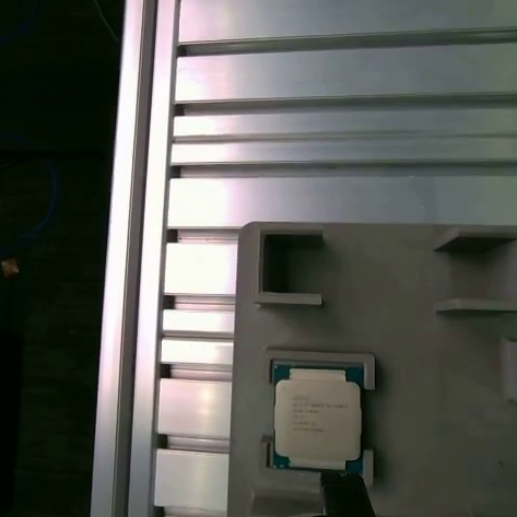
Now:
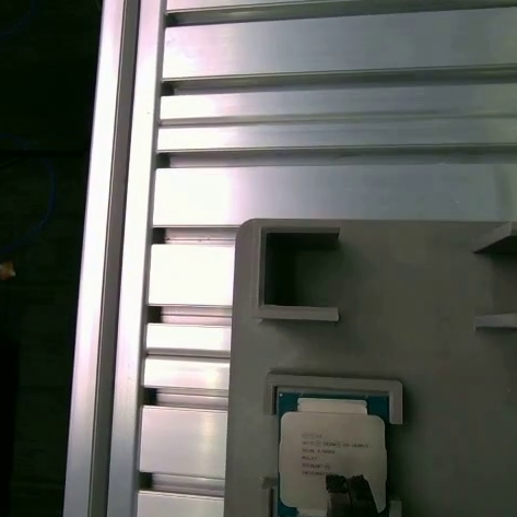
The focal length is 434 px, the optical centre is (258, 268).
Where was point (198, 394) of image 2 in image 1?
[206, 368]
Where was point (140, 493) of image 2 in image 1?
[158, 451]
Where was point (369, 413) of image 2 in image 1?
[348, 380]
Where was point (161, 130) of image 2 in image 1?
[174, 146]
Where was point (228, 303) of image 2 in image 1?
[232, 292]
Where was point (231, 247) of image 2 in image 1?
[234, 245]
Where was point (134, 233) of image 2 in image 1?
[152, 234]
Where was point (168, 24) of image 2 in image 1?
[180, 54]
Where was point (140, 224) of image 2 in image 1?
[156, 226]
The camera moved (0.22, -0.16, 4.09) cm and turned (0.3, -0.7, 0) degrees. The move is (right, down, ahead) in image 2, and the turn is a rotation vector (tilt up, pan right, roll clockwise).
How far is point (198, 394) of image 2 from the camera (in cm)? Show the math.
Match in image 1: (206, 368)
Lens distortion: small
Corrected for the turn = (206, 368) rotated by (-0.3, 0.7, 0) degrees = (211, 370)
Shift in y = 370 - 394 = -24 px
Pixels from centre = 370 - 268 = 102 px
Depth = (focal length * move down - pixels from centre * move ahead) / shift = (434 * (-0.16) - 102 * 4.09) / (-24) = (-69.44 - 417.18) / (-24) = -486.62 / (-24) = 20.3 cm
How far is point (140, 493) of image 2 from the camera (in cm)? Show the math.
Match in image 1: (158, 451)
Lens distortion: small
Corrected for the turn = (158, 451) rotated by (-0.3, 0.7, 0) degrees = (163, 453)
Shift in y = 453 - 493 = -40 px
Pixels from centre = 453 - 268 = 185 px
Depth = (focal length * move down - pixels from centre * move ahead) / shift = (434 * (-0.16) - 185 * 4.09) / (-40) = (-69.44 - 756.65) / (-40) = -826.09 / (-40) = 20.7 cm
